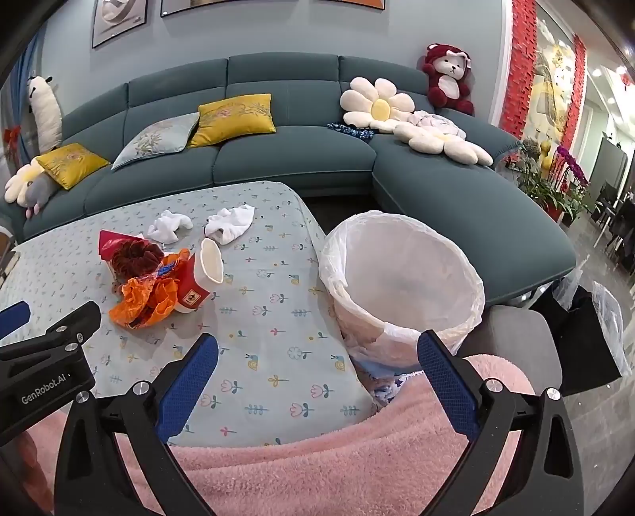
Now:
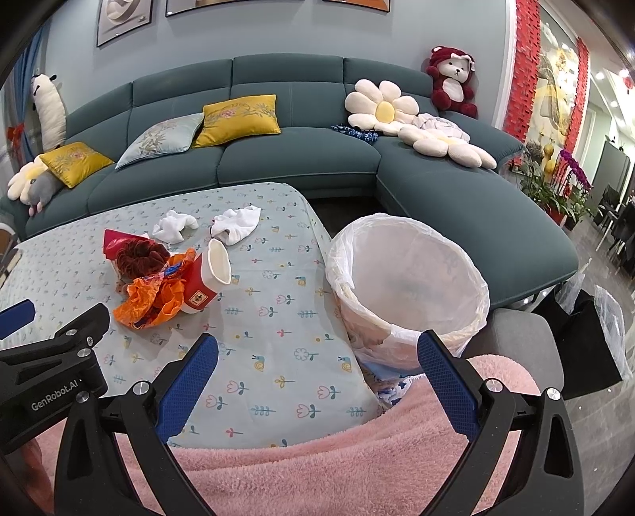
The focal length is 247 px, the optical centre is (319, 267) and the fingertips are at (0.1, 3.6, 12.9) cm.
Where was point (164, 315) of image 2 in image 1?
[158, 315]
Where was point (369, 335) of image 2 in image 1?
[363, 334]
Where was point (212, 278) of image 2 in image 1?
[204, 277]
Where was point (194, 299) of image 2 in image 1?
[188, 298]
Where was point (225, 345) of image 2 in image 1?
[220, 345]
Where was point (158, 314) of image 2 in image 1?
[152, 314]
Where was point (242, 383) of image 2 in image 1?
[235, 382]
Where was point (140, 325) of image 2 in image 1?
[135, 325]
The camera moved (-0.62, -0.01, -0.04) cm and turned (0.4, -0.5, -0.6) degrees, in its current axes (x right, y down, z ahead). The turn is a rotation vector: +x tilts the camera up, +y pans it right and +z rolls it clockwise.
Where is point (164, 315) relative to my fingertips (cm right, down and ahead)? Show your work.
Same point in image 1: (158, 315)
Lens distortion: too large to triangulate
Estimated depth ~ 22.4 cm
Right of the camera ~ -16.6 cm
Down from the camera ~ 5.2 cm
Offset = (right, down, depth) - fingertips = (-16.6, 5.2, 22.4) - (0.1, 3.6, 12.9) = (-16.7, 1.6, 9.5) cm
Between the fingers? no
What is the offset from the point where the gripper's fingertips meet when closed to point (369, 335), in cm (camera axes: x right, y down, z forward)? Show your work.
Same point in image 1: (363, 334)
Lens distortion: small
Corrected for the turn = (363, 334) rotated by (-0.4, 0.5, 0.6) degrees = (365, 336)
Disparity in x = 365 - 369 = -4 px, too small to triangulate
Estimated depth ~ 28.7 cm
Right of the camera ~ 6.1 cm
Down from the camera ~ 8.3 cm
Offset = (right, down, depth) - fingertips = (6.1, 8.3, 28.7) - (0.1, 3.6, 12.9) = (6.0, 4.7, 15.8) cm
Between the fingers? no
